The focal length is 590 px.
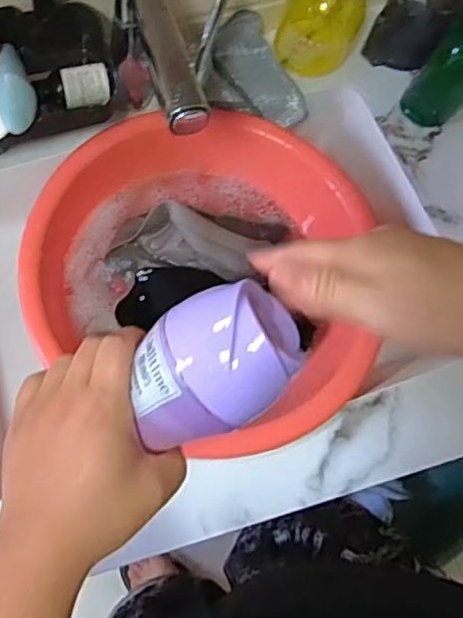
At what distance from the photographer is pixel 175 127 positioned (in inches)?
16.21

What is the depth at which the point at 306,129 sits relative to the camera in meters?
0.759

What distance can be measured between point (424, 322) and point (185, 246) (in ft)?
1.348

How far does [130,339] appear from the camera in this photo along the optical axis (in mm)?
342

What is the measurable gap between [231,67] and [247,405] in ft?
1.614

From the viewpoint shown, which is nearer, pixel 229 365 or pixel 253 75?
pixel 229 365

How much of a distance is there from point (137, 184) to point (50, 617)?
0.506 meters

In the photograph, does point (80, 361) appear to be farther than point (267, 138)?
No

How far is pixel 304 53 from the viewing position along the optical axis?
0.675 metres

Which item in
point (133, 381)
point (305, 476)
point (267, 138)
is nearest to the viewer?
point (133, 381)

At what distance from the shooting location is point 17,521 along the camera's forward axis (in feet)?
0.969

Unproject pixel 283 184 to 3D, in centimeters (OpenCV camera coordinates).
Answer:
(5.7, -15.0, 69.6)

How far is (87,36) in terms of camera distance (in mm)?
559

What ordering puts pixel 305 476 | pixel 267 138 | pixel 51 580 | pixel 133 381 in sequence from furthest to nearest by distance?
pixel 267 138 → pixel 305 476 → pixel 133 381 → pixel 51 580

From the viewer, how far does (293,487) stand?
1.850ft

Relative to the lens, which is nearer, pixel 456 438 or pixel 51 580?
pixel 51 580

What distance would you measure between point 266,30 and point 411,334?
21.17 inches

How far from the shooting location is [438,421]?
1.977 ft

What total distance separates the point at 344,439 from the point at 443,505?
0.959 metres

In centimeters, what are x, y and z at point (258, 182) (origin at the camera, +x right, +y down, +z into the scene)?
(3.0, -15.7, 71.4)

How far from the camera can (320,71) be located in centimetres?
69.1

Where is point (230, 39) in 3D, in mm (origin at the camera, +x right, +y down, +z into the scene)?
(-2, -317, 662)

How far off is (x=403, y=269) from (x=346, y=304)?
0.030 meters
